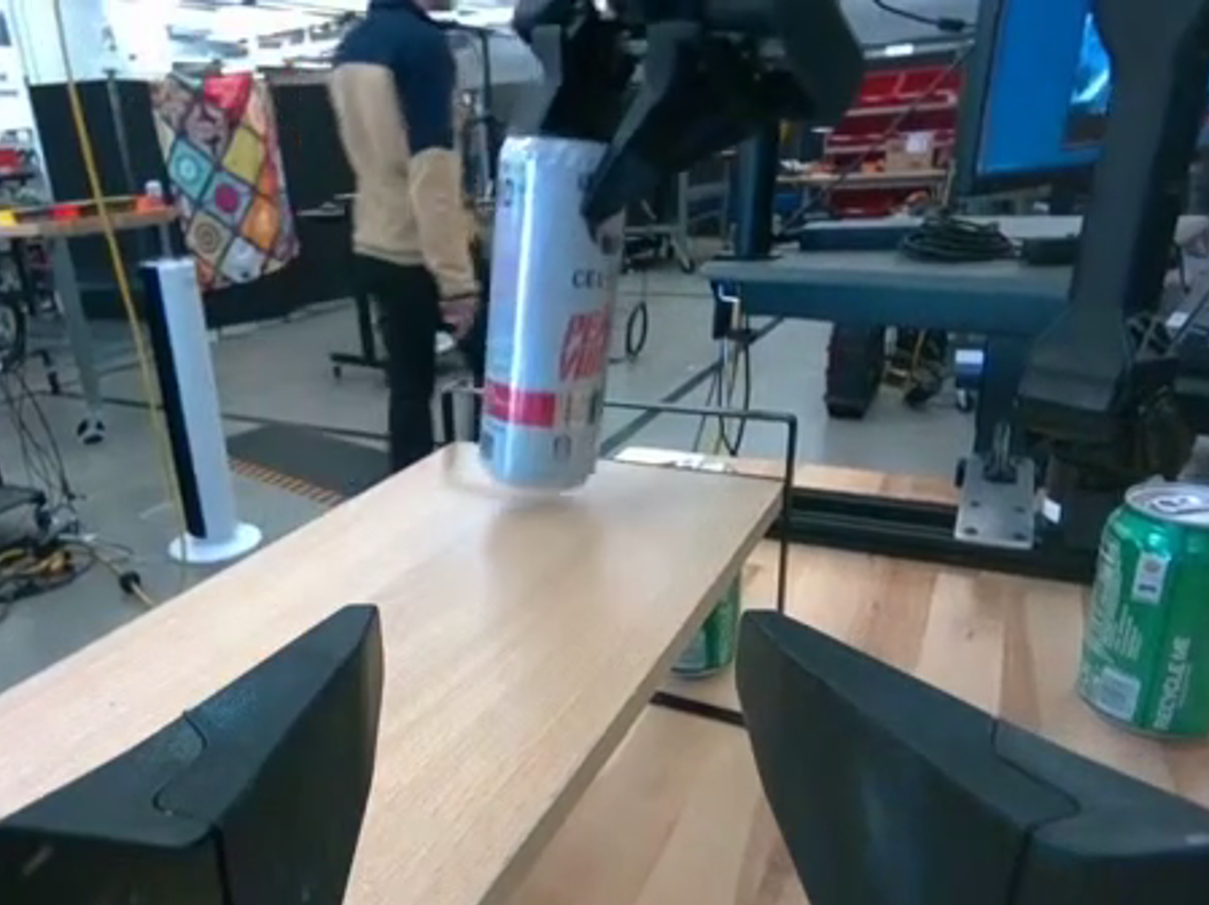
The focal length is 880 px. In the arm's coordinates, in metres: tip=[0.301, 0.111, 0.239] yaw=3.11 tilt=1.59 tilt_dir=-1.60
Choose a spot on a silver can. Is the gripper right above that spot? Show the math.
Silver can: at (545, 313)
Going straight down, the gripper lands: below the image
Offset right in the image: about 0.016 m
Offset up in the image: about 0.280 m
Image right, in the arm's axes = (cos(yaw), sin(yaw)) = (cos(3.11), sin(3.11)) = (-1.000, 0.032)
Image up, in the arm's axes = (-sin(yaw), cos(yaw)) = (-0.032, -1.000)
Move = offset right * image right + offset up * image up = 0.016 * (-1.000, 0.032) + 0.280 * (-0.032, -1.000) = (-0.025, -0.279) m
Goal = tip + move = (0.301, 0.111) + (-0.025, -0.279) = (0.276, -0.168) m
Length of the move = sqrt((-0.025)^2 + (-0.279)^2) = 0.280 m
Lined up (within 0.02 m)? 0.280 >= 0.02, so no
